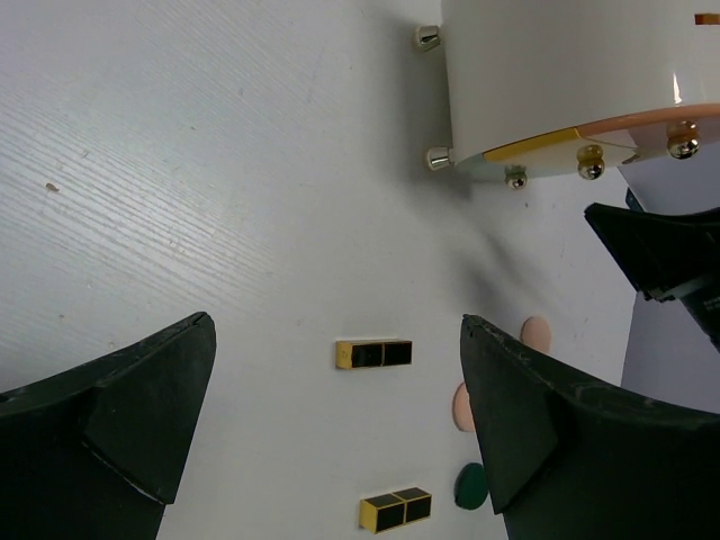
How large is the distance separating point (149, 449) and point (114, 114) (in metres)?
0.263

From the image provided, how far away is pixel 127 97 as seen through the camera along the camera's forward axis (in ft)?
0.968

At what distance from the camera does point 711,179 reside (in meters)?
0.734

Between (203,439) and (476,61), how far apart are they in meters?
0.378

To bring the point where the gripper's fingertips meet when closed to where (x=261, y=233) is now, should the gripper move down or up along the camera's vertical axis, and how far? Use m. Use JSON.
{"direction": "up", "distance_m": 0.050}

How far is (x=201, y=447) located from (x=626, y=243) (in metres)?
0.384

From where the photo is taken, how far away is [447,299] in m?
0.488

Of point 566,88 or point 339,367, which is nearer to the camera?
point 566,88

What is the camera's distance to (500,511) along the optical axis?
11.0 cm

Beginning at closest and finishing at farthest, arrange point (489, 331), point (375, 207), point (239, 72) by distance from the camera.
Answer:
point (489, 331) → point (239, 72) → point (375, 207)

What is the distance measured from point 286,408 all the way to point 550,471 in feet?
1.007

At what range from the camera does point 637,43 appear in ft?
0.959

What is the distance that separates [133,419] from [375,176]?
1.191ft

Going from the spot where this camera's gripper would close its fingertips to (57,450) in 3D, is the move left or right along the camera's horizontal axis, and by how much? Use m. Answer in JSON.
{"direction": "left", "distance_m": 0.042}

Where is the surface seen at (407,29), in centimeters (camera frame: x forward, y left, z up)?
(45.7, -5.9, 25.5)

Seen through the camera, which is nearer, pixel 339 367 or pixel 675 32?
pixel 675 32

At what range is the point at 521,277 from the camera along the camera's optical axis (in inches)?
22.82

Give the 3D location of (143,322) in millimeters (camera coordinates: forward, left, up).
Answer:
(300, 142, -33)

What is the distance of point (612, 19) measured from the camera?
297 millimetres

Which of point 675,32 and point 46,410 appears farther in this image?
point 675,32

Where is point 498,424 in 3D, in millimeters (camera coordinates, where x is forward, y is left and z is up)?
(109, -37, -37)

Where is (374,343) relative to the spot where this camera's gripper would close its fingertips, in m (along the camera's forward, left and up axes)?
(0.248, -0.026, -0.046)

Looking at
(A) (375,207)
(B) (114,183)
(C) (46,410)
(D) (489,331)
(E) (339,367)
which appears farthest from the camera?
(A) (375,207)

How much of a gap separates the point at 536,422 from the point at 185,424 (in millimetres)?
93

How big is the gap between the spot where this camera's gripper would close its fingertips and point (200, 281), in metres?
0.205

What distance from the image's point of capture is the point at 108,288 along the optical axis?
0.287 m

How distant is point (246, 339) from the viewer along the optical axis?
1.135 ft
